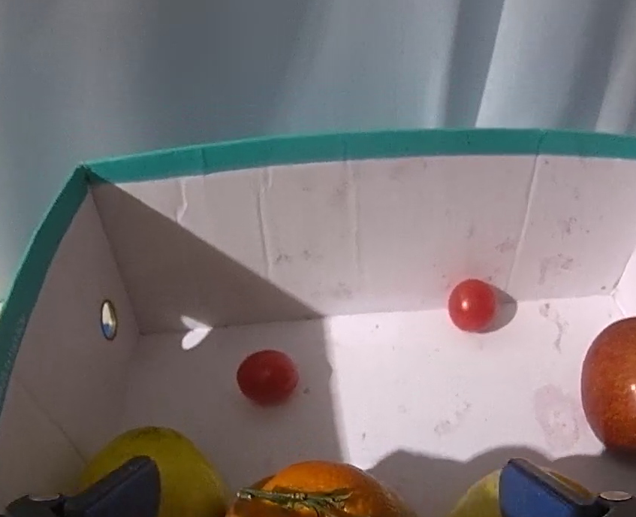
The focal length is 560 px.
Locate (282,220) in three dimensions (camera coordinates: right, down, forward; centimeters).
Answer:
(-1.6, -1.7, 25.6)

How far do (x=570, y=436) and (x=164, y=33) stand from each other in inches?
11.25

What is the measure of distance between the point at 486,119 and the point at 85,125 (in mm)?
271

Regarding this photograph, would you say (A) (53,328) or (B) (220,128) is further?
(B) (220,128)

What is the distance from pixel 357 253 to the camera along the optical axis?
27.3 cm

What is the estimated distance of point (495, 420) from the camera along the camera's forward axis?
0.25m

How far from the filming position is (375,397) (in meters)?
0.26

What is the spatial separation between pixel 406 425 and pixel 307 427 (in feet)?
0.15

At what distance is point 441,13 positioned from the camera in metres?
0.32

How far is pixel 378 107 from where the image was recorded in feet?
1.17

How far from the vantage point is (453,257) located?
27.9 cm

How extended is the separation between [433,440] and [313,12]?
23.9cm

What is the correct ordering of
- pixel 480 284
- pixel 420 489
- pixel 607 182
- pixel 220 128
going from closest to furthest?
pixel 420 489, pixel 607 182, pixel 480 284, pixel 220 128

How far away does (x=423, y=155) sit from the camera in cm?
24.0

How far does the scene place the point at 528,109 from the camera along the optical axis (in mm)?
382

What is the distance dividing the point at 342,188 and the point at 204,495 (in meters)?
0.14

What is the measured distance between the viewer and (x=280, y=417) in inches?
9.92

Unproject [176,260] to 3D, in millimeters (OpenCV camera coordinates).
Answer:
(-67, 0, 264)

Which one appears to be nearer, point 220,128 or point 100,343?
point 100,343

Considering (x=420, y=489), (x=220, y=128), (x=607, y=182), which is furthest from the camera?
(x=220, y=128)

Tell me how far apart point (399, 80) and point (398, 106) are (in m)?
0.02

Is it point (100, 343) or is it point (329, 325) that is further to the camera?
point (329, 325)

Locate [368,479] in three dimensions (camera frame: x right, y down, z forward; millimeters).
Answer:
(13, 56, 136)
